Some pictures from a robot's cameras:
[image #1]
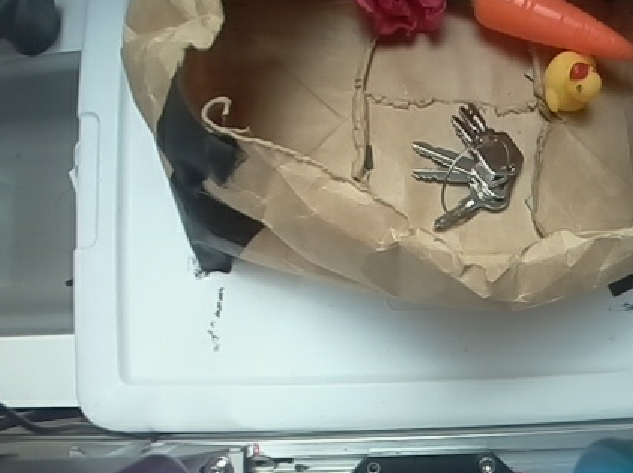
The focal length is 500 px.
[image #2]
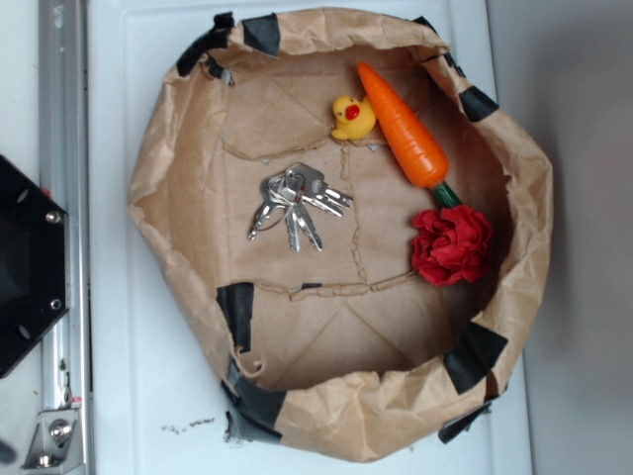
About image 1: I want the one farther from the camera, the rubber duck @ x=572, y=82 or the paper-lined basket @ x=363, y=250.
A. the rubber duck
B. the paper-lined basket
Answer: A. the rubber duck
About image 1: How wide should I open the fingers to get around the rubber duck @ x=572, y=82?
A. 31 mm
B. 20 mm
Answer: A. 31 mm
